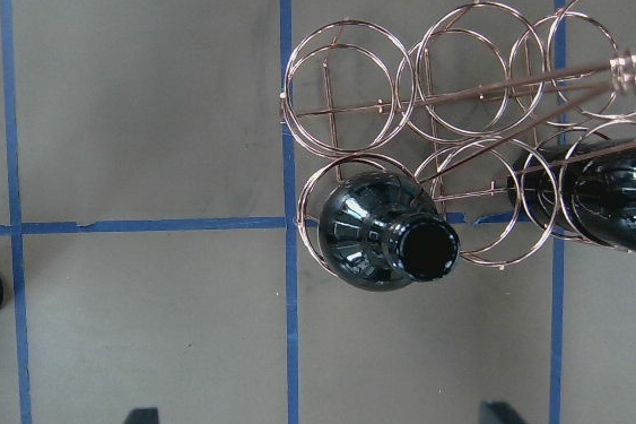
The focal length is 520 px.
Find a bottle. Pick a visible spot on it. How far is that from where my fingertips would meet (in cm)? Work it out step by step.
Where the fingertips would meet: at (316, 415), depth ≈ 16.0 cm
Bottle: at (385, 240), depth ≈ 22.8 cm
Forward = object depth - fingertip depth = 22.8 - 16.0 = 6.8 cm
Right of the fingertips ≈ 3.5 cm
Down from the fingertips ≈ -5.1 cm
Total distance = √(forward² + right² + down²) = √(6.8² + 3.5² + (-5.1)²) = 9.2 cm
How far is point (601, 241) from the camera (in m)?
0.337
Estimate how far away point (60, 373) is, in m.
0.475
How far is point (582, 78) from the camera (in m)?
0.455
